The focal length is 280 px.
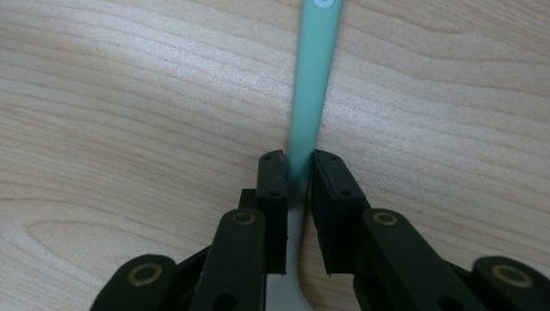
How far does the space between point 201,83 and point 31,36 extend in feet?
0.23

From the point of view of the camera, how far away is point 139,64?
0.370 ft

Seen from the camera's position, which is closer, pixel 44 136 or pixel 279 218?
pixel 279 218

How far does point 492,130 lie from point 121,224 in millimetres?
161

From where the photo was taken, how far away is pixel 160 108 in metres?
0.12

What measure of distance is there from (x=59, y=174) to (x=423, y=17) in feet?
0.54

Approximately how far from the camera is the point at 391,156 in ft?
0.39

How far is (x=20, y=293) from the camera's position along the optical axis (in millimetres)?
127

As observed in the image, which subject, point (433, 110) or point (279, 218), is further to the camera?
point (433, 110)

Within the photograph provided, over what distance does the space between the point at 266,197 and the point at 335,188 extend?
0.063ft

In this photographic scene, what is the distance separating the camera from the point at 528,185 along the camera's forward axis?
0.12 m

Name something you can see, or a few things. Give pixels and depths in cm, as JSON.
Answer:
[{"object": "green handle", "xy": [314, 78], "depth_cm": 8.9}]

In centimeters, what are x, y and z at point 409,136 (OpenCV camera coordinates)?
(5.6, -0.8, 11.6)

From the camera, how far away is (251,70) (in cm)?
11.3

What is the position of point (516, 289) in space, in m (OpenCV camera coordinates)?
(0.044, 0.024, 0.051)

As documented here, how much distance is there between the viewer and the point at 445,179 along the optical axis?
11.7 centimetres

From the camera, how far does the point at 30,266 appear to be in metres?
0.12
